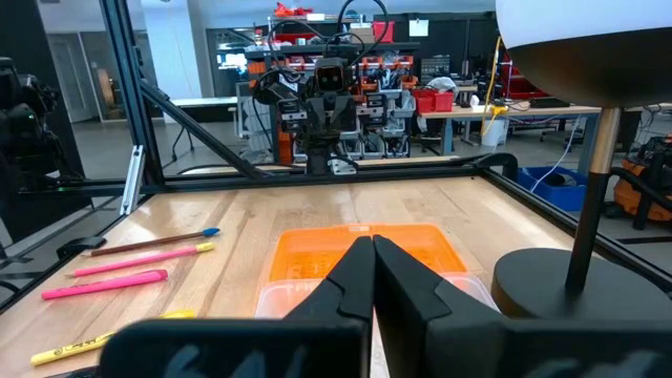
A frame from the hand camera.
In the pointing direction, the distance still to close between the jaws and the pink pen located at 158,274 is 26.2 cm.
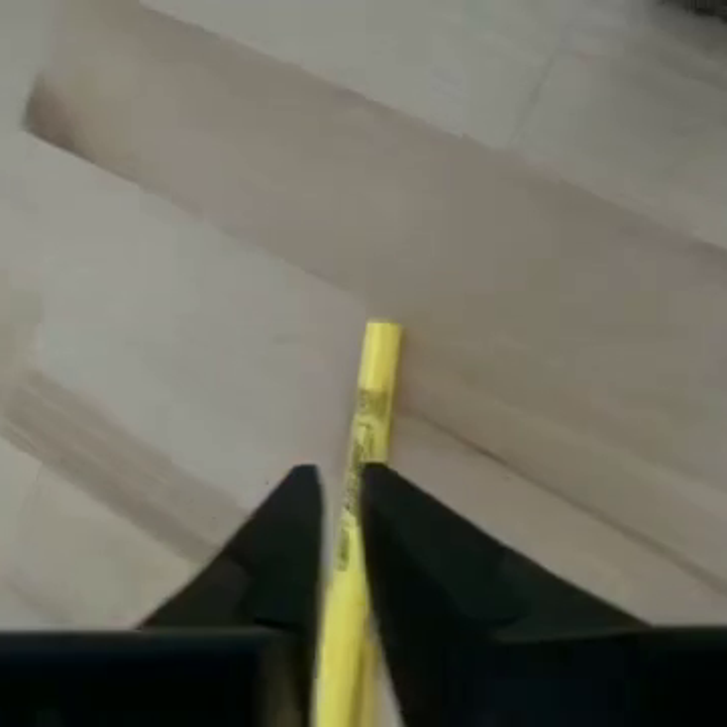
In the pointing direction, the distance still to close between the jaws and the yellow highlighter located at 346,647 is 4.9 cm.
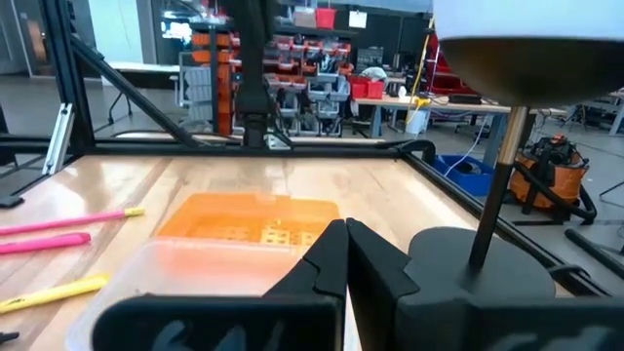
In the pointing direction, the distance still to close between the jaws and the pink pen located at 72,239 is 23.0 cm.
